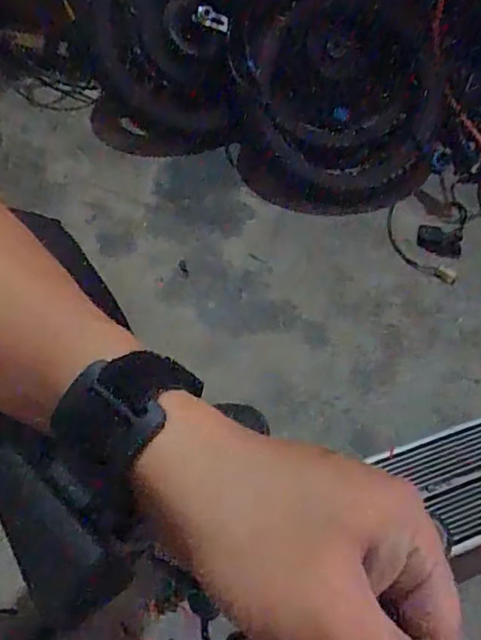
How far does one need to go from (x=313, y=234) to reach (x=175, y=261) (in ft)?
0.80

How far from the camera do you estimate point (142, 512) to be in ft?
0.63

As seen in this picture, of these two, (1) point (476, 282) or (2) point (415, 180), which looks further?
(2) point (415, 180)

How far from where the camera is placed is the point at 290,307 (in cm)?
87.7

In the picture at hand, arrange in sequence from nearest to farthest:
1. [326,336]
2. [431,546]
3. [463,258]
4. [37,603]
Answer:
[431,546], [37,603], [326,336], [463,258]

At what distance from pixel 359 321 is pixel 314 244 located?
15.9 centimetres

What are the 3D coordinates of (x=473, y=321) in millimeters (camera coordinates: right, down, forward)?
(374, 0, 878)

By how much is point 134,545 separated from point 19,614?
59.3 centimetres

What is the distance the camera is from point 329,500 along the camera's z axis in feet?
0.56

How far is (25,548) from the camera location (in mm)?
697

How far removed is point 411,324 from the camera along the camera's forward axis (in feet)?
2.86

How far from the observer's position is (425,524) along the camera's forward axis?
18.1 cm

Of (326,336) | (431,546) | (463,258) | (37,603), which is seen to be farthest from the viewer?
(463,258)

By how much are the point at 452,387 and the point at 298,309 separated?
257 millimetres

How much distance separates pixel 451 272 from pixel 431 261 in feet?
0.12

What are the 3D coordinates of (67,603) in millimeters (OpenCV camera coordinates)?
(-212, 346, 673)

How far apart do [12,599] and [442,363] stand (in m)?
0.67

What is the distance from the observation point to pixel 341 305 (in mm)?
883

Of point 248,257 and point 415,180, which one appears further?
point 415,180

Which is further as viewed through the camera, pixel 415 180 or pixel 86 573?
pixel 415 180

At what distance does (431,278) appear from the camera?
0.92 m

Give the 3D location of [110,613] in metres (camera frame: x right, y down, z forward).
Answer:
(-0.156, 0.354, 0.667)

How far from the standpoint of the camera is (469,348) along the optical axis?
2.812ft
